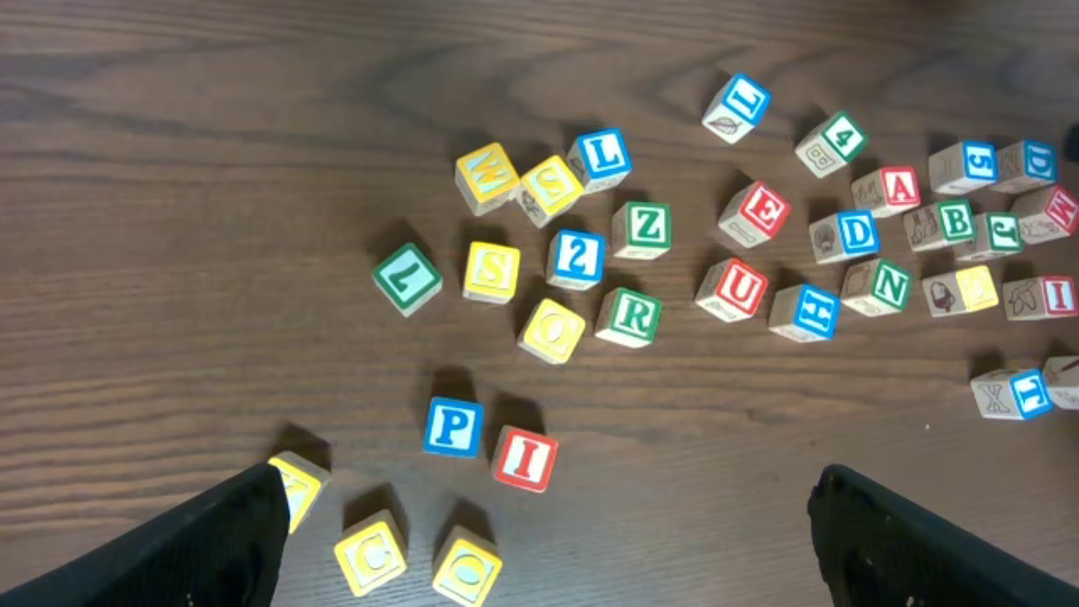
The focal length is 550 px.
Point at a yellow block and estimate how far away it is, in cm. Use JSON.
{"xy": [368, 553], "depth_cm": 29.1}
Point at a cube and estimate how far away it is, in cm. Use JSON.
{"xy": [735, 110], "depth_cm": 37.9}
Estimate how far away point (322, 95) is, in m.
0.355
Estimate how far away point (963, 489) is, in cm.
40.3
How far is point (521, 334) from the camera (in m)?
0.345
